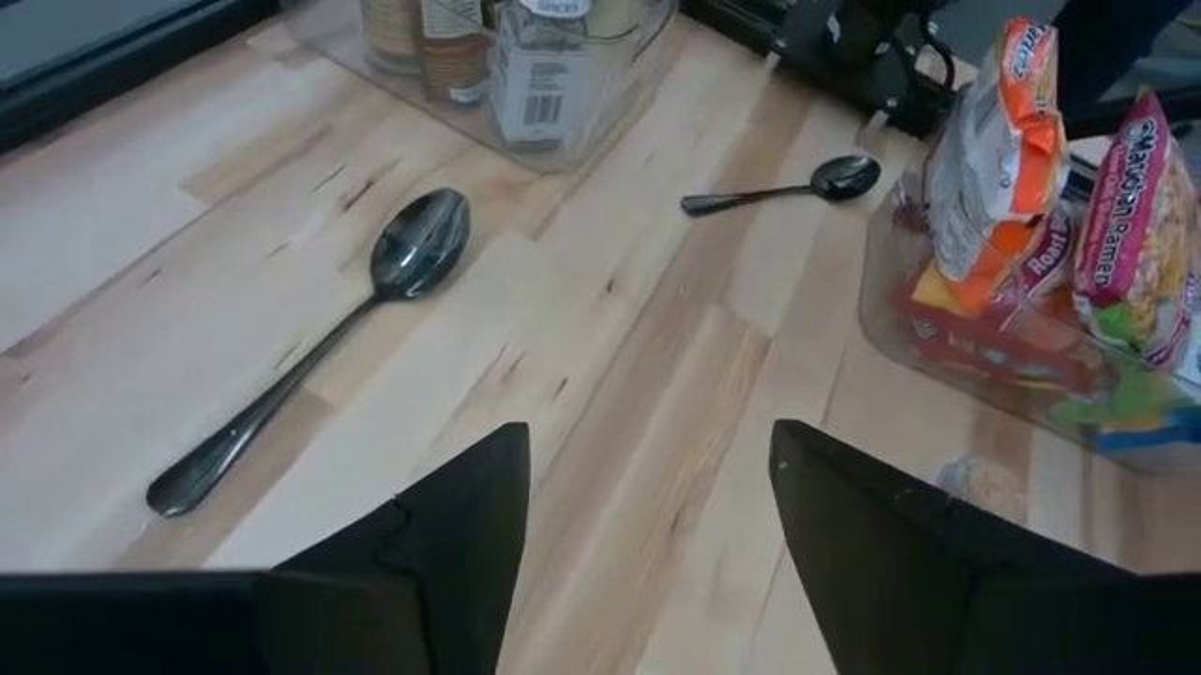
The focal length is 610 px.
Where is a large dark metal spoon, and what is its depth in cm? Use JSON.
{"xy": [423, 240], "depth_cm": 32.3}
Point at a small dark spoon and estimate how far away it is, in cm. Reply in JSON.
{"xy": [849, 175], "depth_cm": 45.6}
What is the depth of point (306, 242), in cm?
33.1
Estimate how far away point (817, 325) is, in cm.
39.3
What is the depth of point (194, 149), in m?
0.344
